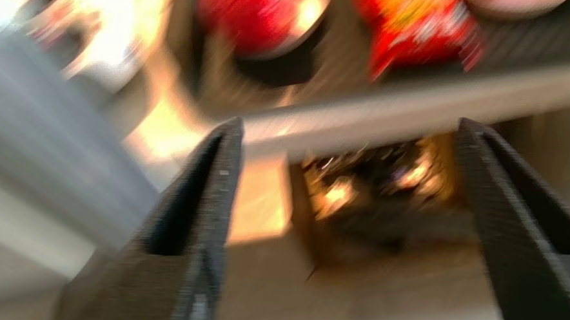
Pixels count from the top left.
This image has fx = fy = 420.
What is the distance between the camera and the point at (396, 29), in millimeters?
331 millimeters
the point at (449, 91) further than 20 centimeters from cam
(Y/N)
Y
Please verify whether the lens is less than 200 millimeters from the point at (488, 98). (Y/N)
N
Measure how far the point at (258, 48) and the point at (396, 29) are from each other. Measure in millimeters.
121 millimeters
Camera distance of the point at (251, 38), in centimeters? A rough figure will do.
36 centimeters
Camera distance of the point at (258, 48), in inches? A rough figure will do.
15 inches
